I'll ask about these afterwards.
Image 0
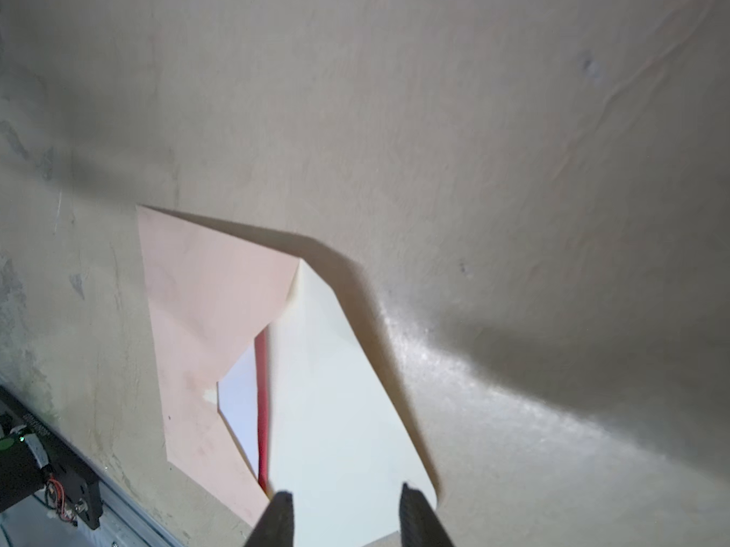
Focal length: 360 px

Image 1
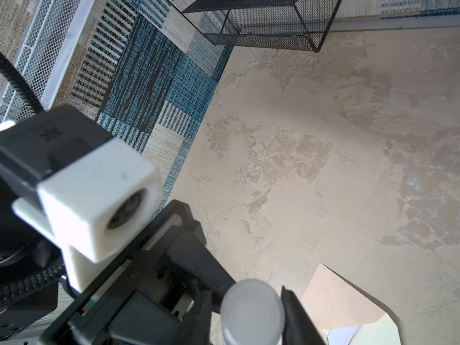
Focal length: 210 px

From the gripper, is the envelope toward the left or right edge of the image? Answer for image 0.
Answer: left
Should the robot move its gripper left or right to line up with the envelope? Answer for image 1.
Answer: right
